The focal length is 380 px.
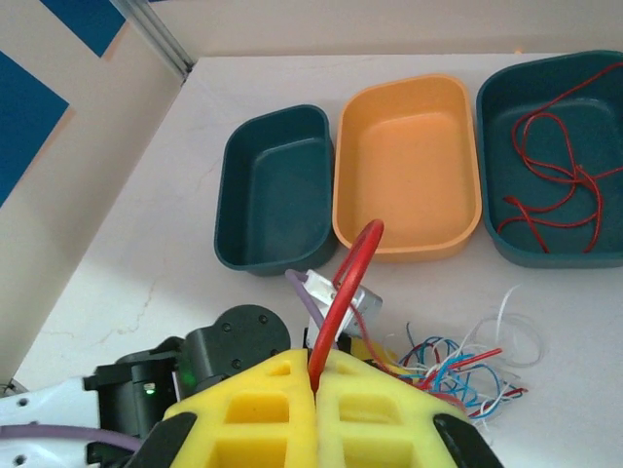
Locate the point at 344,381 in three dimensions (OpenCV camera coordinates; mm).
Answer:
(7, 29, 75)

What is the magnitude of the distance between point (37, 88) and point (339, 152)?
53.2cm

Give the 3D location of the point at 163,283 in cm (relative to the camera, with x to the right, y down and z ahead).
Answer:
(-22.9, 7.7, 59.6)

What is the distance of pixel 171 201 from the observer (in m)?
0.67

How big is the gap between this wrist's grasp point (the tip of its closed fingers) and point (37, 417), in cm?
23.8

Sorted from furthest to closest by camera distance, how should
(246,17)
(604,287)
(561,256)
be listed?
(246,17), (604,287), (561,256)

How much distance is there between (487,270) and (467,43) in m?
0.35

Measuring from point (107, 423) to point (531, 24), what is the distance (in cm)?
64.3

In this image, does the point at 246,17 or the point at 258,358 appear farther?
the point at 246,17

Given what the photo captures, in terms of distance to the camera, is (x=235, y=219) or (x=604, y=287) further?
(x=235, y=219)

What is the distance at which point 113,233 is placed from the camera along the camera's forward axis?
68.7cm

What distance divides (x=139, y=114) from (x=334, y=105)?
446mm

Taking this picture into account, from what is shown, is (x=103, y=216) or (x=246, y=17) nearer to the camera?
(x=246, y=17)

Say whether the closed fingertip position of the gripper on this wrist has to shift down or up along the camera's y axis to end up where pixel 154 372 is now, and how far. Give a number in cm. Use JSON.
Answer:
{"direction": "down", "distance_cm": 7.1}

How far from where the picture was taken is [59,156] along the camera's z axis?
685mm

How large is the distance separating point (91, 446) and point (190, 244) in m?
0.39

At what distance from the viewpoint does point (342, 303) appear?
7.9cm

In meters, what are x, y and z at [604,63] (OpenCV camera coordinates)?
(0.326, -0.188, 0.420)

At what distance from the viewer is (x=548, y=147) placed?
17.95 inches

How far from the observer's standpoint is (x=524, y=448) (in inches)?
13.82

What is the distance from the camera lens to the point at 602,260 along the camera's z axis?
0.34 meters

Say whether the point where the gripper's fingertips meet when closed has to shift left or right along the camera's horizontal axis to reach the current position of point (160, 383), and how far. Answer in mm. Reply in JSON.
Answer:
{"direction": "left", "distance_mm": 114}

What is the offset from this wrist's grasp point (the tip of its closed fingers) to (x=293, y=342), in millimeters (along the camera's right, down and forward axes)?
(-21, 101, 383)

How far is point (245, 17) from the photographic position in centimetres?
67.7

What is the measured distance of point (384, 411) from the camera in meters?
0.07

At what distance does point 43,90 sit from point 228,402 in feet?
2.53

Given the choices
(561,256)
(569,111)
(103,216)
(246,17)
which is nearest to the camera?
(561,256)
